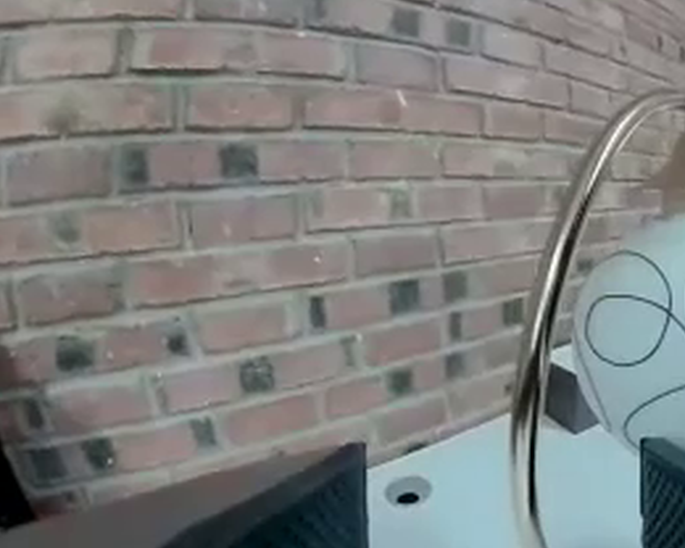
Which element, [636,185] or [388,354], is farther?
[636,185]

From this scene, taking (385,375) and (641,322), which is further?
(385,375)

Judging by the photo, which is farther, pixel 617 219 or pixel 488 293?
pixel 617 219

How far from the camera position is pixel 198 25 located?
1.284 ft

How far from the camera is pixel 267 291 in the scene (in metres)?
0.461

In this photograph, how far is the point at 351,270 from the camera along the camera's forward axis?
1.588 feet

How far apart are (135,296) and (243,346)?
0.123 meters

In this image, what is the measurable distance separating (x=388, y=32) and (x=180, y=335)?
1.365ft

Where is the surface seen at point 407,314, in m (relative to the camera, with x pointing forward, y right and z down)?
(0.515, 0.081, 0.054)

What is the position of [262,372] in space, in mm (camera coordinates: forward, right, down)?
(472, -94, 111)

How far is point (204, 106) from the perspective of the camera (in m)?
0.410

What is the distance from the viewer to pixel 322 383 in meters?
0.495

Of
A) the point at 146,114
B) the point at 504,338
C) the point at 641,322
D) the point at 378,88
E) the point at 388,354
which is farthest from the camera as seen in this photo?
the point at 504,338

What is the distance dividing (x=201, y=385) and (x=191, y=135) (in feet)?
0.855

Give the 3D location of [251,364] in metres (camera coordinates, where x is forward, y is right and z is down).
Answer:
(0.467, -0.104, 0.101)

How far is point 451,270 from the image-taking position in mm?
523

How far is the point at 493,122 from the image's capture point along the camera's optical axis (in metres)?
0.504

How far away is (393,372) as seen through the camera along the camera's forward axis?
1.710 ft

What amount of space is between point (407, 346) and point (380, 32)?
398 millimetres

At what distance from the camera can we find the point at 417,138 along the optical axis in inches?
18.88

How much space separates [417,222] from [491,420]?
34.0 cm

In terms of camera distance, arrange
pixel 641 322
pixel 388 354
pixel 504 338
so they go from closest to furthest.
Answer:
pixel 641 322 < pixel 388 354 < pixel 504 338

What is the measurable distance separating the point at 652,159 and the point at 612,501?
66.4cm
